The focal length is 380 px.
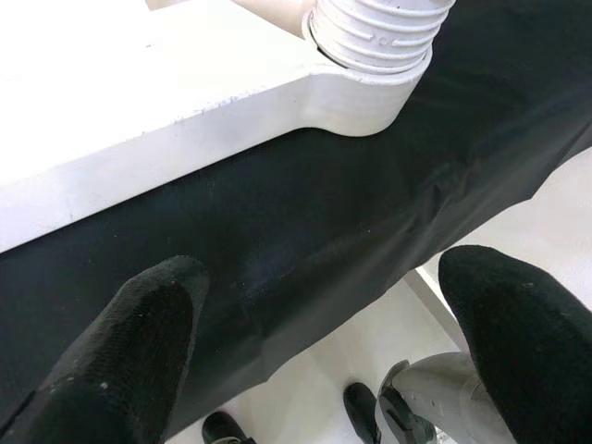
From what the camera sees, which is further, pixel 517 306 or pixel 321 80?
pixel 321 80

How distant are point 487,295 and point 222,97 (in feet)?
0.461

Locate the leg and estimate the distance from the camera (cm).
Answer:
(375, 32), 16.7 cm

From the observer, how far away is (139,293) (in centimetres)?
7.5

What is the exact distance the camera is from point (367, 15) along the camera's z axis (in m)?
0.161

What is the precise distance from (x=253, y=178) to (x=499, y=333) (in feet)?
0.529

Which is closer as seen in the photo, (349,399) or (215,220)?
(215,220)

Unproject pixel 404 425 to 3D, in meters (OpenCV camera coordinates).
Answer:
(0.122, 0.235, 0.433)

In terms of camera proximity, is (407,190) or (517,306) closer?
(517,306)

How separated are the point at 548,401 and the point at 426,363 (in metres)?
0.380

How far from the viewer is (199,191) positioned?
202 mm

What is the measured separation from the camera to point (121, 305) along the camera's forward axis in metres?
0.071

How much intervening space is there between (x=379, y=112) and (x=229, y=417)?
701mm

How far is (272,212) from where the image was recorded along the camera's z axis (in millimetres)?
212

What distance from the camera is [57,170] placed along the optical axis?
0.151 m

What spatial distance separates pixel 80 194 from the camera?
170mm

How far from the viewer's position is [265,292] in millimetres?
202

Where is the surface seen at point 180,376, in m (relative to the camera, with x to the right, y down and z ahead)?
(-0.026, 0.034, 0.083)
